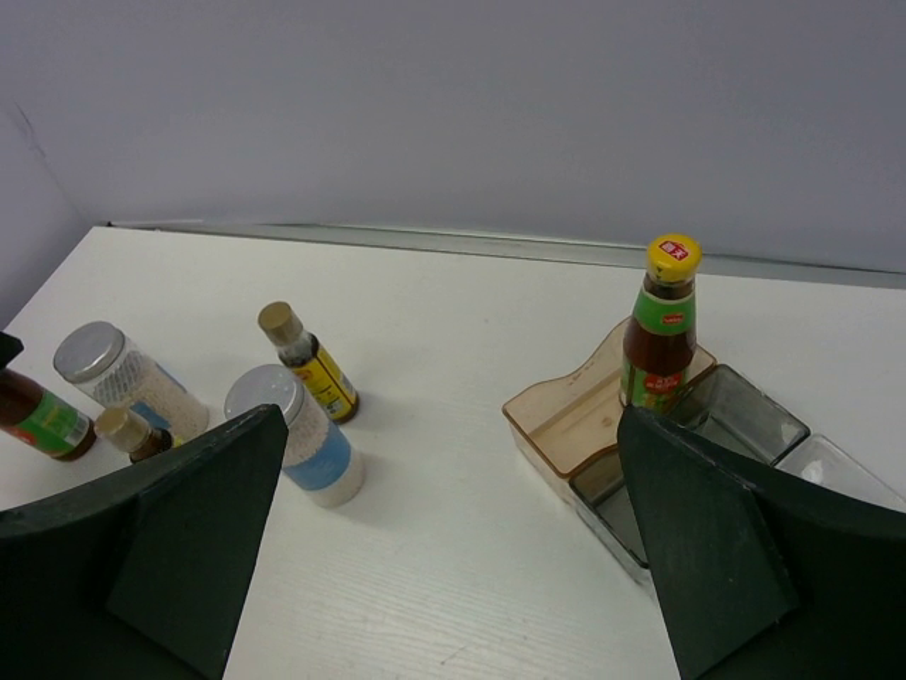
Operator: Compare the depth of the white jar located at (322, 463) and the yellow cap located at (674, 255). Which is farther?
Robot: white jar
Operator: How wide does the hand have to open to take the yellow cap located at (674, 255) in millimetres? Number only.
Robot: 31
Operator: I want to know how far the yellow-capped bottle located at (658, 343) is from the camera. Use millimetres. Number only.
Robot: 392
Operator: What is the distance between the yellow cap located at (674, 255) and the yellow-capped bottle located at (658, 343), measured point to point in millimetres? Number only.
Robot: 73
